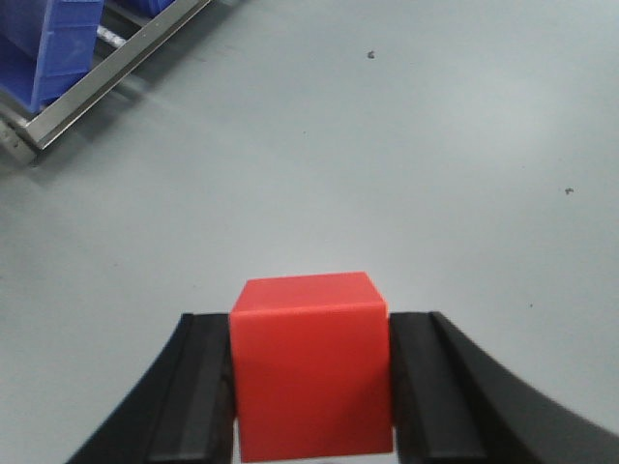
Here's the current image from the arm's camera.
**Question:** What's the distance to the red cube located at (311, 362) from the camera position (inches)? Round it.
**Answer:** About 4in

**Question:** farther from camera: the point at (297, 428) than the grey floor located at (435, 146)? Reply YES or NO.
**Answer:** NO

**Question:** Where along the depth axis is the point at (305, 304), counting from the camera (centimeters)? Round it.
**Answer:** About 10cm

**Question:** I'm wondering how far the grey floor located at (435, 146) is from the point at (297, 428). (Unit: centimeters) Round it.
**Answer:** About 131cm

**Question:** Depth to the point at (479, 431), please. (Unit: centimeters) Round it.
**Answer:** About 7cm

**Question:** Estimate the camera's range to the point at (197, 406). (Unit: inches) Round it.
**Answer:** About 3in

